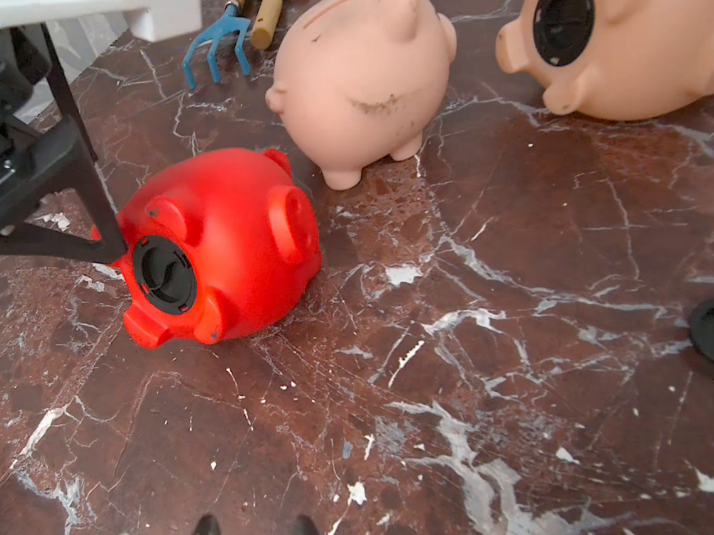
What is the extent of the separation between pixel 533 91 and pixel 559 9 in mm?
64

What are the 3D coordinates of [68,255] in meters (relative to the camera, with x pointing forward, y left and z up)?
(0.180, 0.140, 0.006)

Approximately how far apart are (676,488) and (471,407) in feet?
0.258

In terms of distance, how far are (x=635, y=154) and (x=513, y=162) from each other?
0.062 meters

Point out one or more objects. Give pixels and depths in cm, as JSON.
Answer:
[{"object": "red piggy bank", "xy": [237, 263], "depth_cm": 20.2}, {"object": "tan piggy bank", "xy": [365, 88], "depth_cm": 26.8}]

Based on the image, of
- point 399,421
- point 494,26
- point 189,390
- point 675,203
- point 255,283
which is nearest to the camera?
point 255,283

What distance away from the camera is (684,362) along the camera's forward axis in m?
0.237

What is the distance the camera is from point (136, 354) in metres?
0.276

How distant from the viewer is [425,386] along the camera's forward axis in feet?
0.796

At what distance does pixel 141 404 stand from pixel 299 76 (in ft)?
0.734

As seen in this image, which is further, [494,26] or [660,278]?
[494,26]

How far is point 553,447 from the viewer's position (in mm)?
221

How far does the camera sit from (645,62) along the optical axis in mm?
264

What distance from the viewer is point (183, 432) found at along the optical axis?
0.793ft

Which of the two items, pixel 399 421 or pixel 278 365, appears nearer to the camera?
pixel 399 421

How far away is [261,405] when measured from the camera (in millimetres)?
246

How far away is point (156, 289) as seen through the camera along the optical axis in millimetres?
212

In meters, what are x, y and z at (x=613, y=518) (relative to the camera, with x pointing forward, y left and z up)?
(0.204, -0.103, -0.099)
